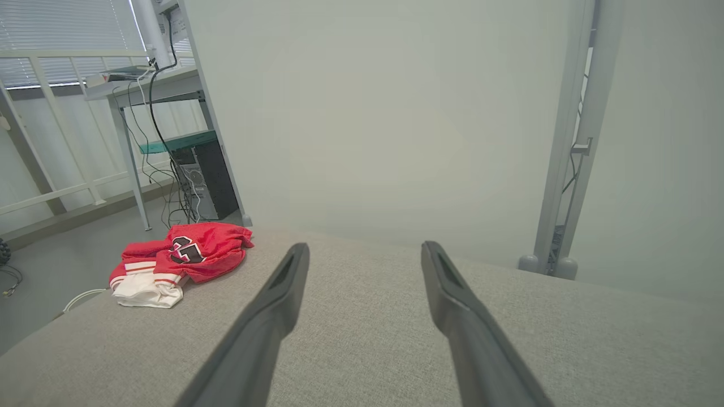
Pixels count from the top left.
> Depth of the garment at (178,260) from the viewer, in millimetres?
About 440 mm.
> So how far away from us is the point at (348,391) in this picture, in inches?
I'd estimate 9.6 in.
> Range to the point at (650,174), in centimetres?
About 48.2 cm from the camera.
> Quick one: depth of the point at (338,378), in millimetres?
The point at (338,378) sits about 256 mm away.
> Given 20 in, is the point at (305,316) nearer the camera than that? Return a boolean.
True
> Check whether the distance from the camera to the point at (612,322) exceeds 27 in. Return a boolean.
False
